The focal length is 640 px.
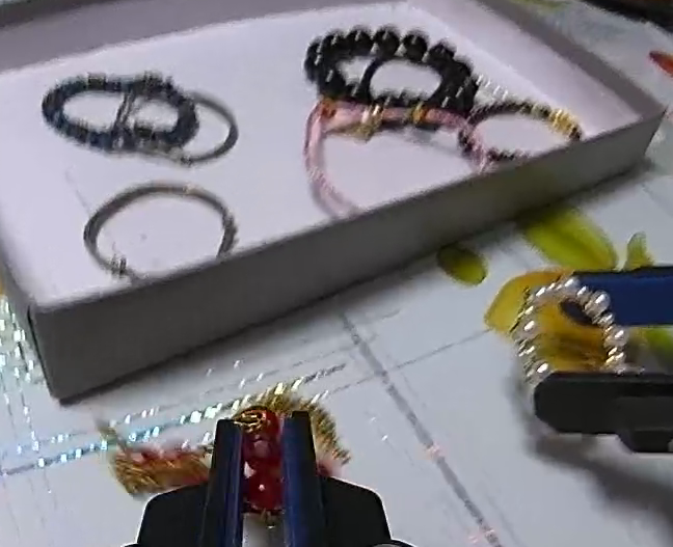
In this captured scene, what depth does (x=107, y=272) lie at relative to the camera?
187 mm

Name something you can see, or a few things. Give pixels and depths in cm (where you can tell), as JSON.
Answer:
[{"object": "grey tray", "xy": [340, 272], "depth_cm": 19.2}, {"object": "black bead bracelet", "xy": [397, 64]}, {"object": "round pearl hair clip", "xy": [573, 324], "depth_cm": 18.5}, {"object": "silver bangle", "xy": [158, 230]}]

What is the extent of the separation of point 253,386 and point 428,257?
3.29 inches

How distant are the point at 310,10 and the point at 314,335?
23.6cm

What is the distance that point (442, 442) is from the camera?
17.2 centimetres

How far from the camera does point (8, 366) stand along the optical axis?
16.1 cm

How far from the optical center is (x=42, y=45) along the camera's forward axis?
266 mm

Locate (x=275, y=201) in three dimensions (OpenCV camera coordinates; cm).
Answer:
(-2.2, -2.6, 22.7)

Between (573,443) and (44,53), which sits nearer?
(573,443)

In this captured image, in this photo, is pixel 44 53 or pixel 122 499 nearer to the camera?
pixel 122 499

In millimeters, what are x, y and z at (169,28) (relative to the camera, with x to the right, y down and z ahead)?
(-84, -127, 305)

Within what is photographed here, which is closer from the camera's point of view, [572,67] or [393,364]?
[393,364]

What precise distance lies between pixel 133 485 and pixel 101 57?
0.22 m

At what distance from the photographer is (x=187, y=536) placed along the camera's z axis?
0.09m

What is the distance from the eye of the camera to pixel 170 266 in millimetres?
194

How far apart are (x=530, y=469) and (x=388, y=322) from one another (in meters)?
0.06

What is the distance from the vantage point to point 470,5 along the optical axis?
358mm

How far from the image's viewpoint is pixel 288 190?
0.767ft
